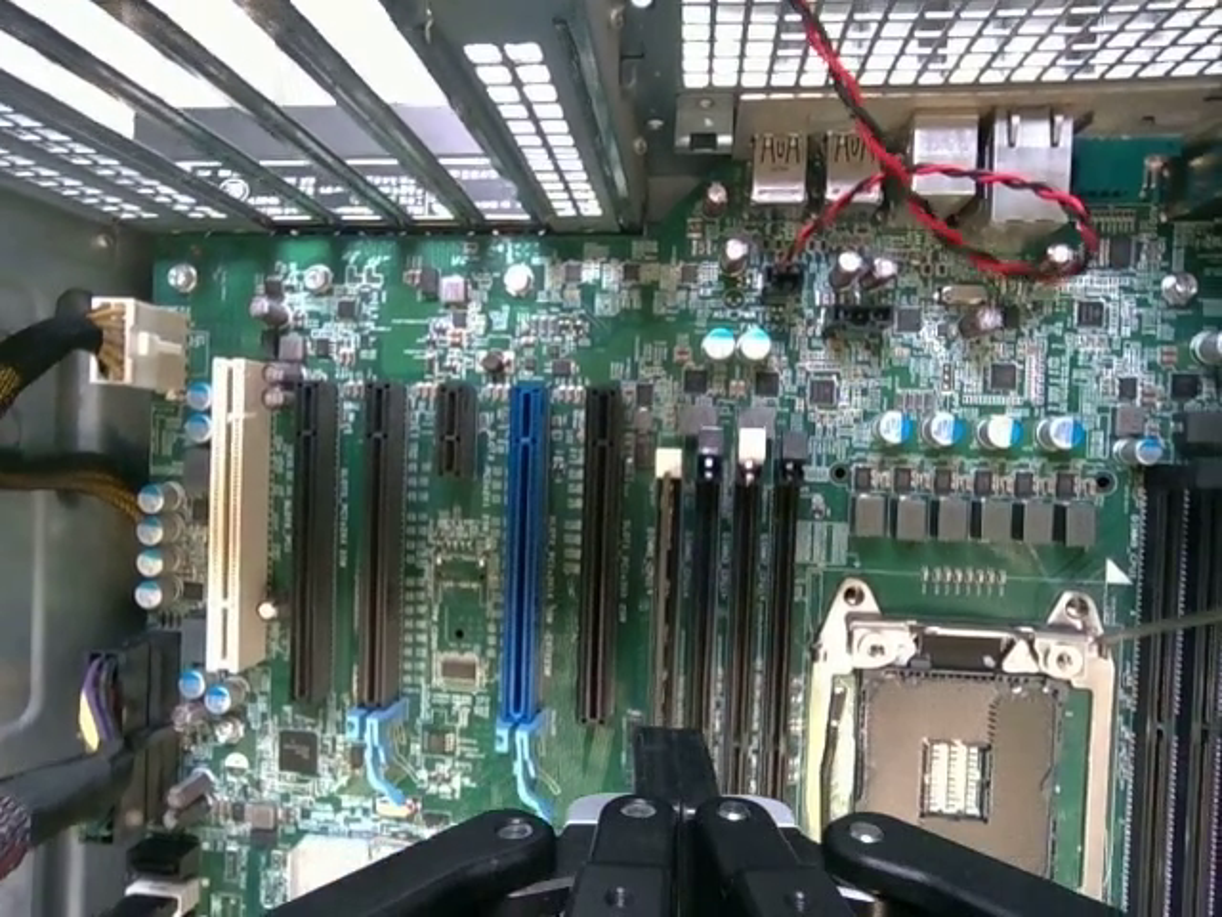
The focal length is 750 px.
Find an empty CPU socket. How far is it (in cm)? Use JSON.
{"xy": [955, 755], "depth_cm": 19.7}
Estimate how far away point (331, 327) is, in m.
0.21
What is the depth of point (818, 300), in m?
0.20
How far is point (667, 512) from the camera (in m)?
0.18
